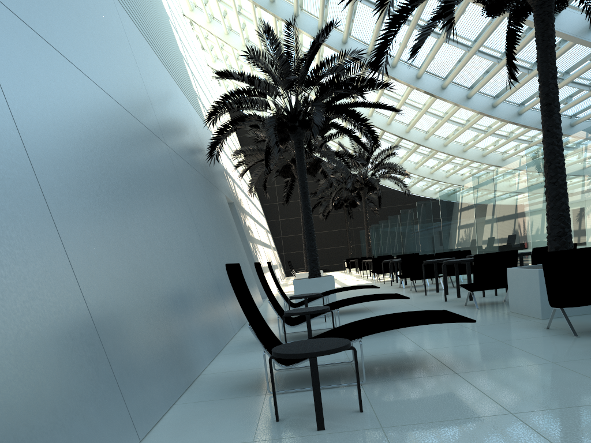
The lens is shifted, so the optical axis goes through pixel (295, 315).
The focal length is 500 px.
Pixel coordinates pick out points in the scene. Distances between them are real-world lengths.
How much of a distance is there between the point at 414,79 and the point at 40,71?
16.4 metres

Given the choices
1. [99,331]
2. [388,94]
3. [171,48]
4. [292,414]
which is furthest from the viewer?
[388,94]

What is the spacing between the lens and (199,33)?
26448 mm

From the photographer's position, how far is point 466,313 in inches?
307

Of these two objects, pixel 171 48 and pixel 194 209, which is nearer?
pixel 194 209

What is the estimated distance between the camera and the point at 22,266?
2741 mm

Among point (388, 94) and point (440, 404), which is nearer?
point (440, 404)

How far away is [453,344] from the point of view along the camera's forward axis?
18.2 feet

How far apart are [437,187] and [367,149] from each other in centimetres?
2388

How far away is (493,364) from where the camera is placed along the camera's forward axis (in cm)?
445

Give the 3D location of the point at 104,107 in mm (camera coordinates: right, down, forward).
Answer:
(-2035, -2221, 5368)

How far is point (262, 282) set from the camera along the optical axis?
6.90 meters

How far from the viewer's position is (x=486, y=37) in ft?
44.9

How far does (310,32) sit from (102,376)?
58.3ft

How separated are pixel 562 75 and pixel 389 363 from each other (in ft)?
47.6

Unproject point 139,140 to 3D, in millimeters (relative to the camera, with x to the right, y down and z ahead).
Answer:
(-1987, -2233, 6429)

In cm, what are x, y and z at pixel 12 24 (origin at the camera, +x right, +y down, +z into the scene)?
(-209, -215, 372)

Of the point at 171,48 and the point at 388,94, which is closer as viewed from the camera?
the point at 171,48

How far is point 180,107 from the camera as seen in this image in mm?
11350

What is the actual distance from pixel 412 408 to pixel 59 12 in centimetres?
498

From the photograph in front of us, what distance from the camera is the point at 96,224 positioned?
3993 millimetres

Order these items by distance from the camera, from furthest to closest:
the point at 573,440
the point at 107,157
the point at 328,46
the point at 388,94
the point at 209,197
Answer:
the point at 388,94
the point at 328,46
the point at 209,197
the point at 107,157
the point at 573,440

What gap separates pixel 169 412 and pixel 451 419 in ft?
7.33
